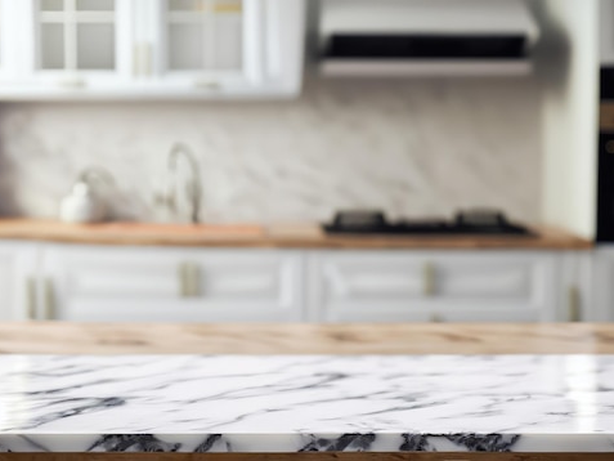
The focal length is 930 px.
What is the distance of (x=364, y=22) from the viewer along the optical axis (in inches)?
142

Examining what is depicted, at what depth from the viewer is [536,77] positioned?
13.4 feet

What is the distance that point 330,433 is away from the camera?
1070mm

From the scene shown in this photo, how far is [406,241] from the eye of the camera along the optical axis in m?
3.42

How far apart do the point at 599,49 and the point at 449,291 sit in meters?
1.03

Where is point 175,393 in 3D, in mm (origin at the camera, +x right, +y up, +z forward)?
(-177, -219, 1257)

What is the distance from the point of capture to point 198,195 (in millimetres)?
4147

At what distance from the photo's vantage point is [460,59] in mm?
3628

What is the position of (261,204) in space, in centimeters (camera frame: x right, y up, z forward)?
(-20, 12, 417)

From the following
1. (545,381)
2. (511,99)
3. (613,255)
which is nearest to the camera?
(545,381)

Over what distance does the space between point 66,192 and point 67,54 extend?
0.69m

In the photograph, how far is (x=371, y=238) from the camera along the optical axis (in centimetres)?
345

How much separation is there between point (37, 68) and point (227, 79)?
768 mm

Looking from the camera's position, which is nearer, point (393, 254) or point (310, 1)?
point (393, 254)

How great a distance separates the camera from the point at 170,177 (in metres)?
4.17

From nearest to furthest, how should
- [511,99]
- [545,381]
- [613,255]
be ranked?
[545,381], [613,255], [511,99]

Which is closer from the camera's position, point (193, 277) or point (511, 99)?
point (193, 277)

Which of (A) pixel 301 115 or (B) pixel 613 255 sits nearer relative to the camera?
(B) pixel 613 255

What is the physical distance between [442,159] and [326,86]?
0.61 metres

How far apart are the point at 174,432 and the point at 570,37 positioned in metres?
3.05

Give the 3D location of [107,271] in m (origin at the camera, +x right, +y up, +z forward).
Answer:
(-0.75, -0.15, 3.50)

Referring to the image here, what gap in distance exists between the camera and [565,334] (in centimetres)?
169

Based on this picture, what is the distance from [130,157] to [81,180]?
24 cm
